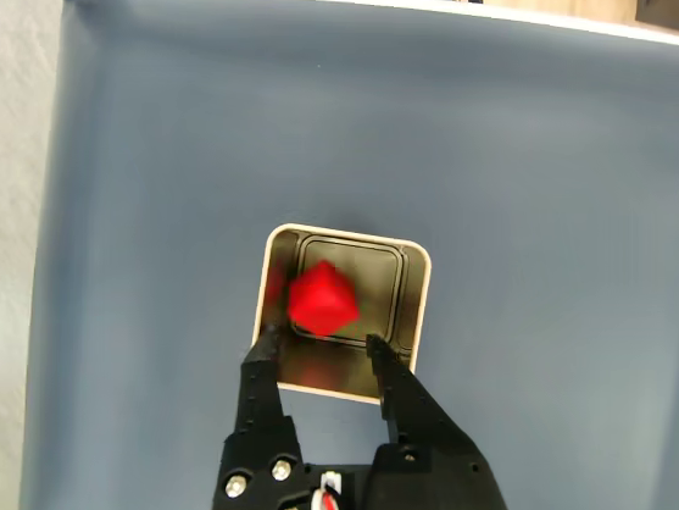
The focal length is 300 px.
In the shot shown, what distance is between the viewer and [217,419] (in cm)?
21.1

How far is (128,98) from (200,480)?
27.3 cm

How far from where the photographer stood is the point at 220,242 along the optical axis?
21.2 cm

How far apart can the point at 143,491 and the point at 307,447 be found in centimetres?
12.9

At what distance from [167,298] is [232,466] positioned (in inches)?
6.68

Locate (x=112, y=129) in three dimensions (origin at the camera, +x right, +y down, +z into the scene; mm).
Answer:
(-156, -86, 213)

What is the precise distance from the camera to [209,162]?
0.212 metres

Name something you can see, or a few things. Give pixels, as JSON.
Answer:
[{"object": "square metal tin", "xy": [412, 320]}]

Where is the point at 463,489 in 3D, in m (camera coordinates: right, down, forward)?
(0.029, 0.056, 0.068)

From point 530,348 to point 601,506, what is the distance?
0.119 metres

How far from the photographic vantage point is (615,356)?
0.189m

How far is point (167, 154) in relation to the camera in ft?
0.701

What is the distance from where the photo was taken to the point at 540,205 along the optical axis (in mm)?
191

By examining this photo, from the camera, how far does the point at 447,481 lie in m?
0.070

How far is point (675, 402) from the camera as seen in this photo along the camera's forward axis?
0.184 meters
